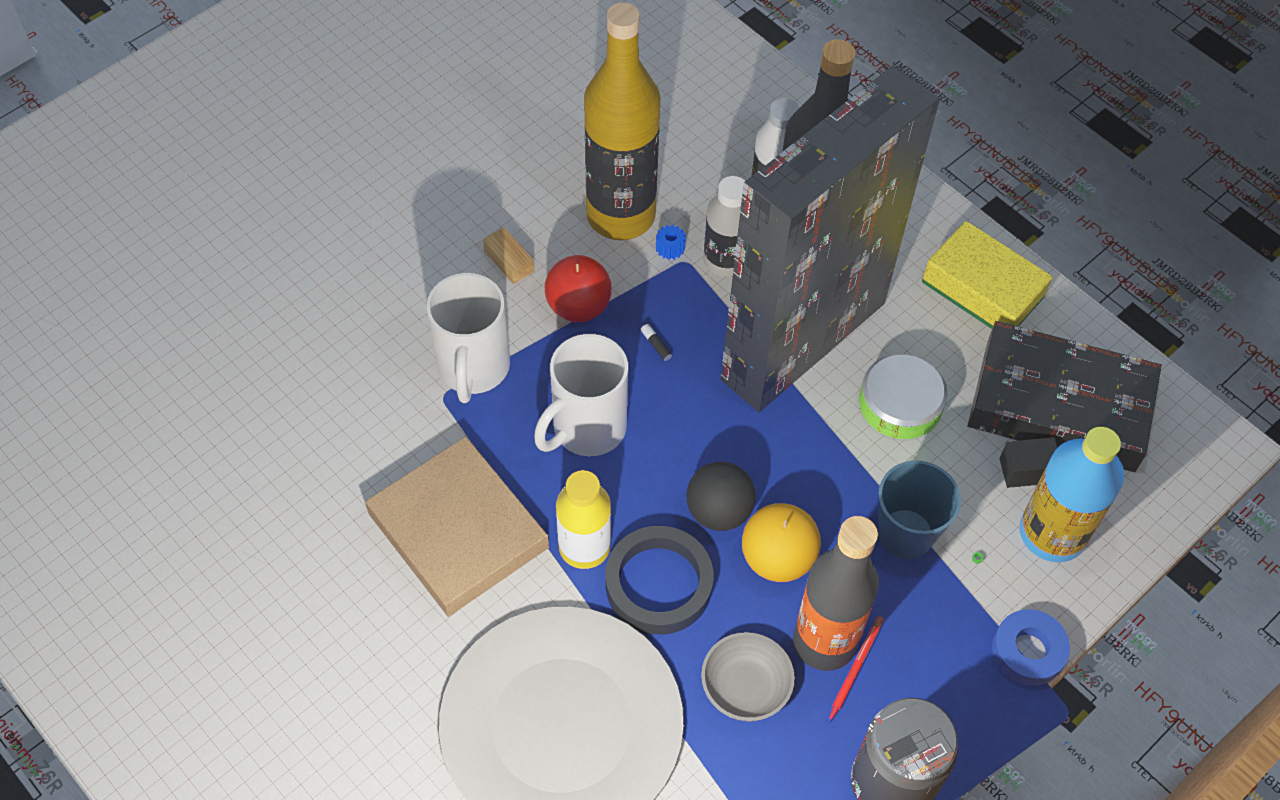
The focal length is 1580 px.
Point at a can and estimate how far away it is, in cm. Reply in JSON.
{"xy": [902, 396], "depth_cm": 157.2}
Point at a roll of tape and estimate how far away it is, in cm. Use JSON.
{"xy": [1042, 632], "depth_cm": 146.5}
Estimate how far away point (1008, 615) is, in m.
1.471
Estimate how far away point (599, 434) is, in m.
1.535
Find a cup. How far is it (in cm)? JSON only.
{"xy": [915, 507], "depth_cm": 153.4}
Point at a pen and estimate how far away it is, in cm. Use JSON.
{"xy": [856, 666], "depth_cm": 145.5}
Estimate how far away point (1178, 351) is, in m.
2.369
